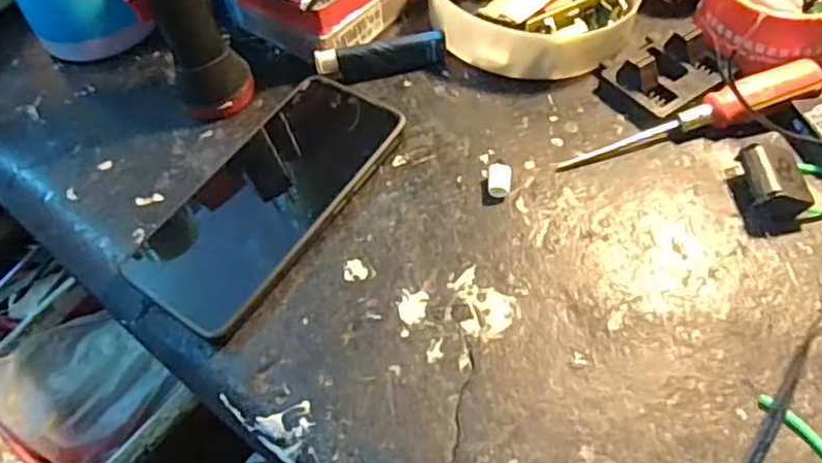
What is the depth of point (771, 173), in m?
0.338
